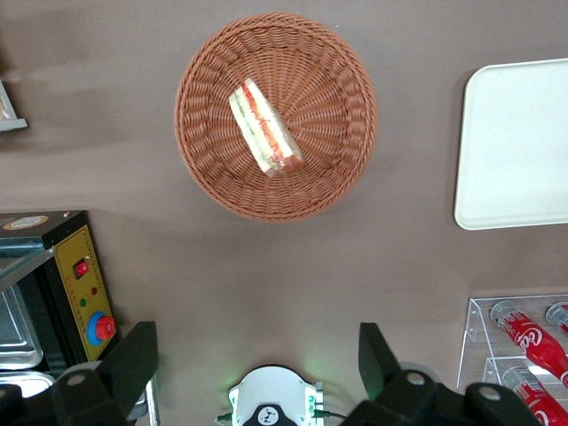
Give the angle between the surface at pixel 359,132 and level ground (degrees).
Approximately 65 deg.
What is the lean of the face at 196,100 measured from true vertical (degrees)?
Approximately 29 deg.
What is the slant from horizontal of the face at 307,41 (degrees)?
Approximately 68 deg.
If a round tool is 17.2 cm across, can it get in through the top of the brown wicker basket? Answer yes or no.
Yes.
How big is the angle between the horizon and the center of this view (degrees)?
Approximately 70 deg.
